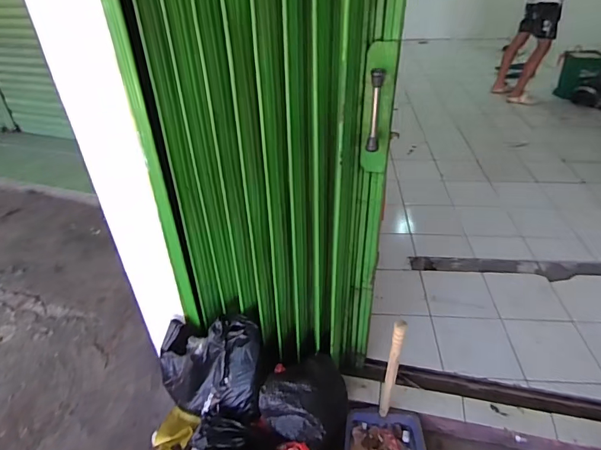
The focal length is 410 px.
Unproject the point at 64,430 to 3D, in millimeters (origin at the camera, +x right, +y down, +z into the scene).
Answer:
(-920, 802, 1599)

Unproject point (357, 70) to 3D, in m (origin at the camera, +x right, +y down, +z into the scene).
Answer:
(0.131, -0.360, 0.951)

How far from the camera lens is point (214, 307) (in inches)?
57.37

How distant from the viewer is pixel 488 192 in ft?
8.514

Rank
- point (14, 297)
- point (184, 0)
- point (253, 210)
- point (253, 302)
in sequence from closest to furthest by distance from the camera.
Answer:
point (184, 0), point (253, 210), point (253, 302), point (14, 297)

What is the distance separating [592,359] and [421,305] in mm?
657

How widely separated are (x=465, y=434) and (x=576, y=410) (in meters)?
0.394

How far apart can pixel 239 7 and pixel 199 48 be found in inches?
4.94

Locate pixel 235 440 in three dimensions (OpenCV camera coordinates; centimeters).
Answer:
(-20.6, 67.8, 128.8)

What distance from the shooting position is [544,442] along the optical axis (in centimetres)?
138.9

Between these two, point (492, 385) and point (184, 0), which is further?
point (492, 385)

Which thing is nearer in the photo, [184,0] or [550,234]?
[184,0]

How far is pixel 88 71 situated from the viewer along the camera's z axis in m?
1.023

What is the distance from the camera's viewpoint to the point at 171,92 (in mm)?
1019

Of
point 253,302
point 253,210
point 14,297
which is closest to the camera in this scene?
point 253,210

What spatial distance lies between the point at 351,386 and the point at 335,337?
0.718 ft

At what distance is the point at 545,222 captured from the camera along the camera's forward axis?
2.362 m

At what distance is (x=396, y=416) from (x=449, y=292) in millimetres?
637

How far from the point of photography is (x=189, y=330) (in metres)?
1.472

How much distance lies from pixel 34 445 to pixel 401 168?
249.3cm

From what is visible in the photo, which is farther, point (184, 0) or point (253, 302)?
point (253, 302)

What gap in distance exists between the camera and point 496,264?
2.023 meters

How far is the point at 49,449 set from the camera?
5.074 ft
